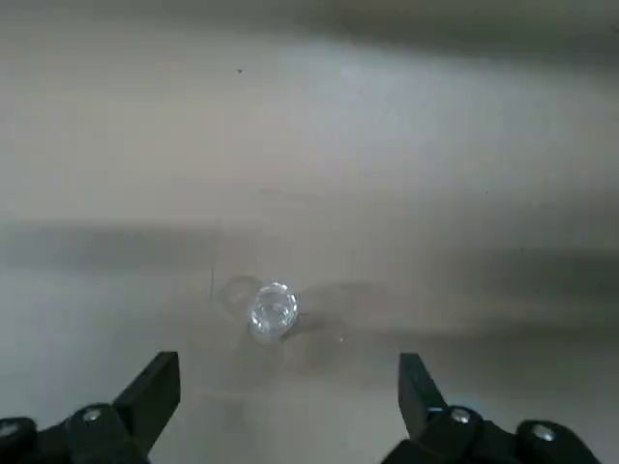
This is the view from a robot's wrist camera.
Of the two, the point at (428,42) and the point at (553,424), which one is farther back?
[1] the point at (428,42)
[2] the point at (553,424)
1
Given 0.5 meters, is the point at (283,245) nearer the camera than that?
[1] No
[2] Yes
2
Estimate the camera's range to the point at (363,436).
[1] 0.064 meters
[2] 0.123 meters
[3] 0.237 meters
3
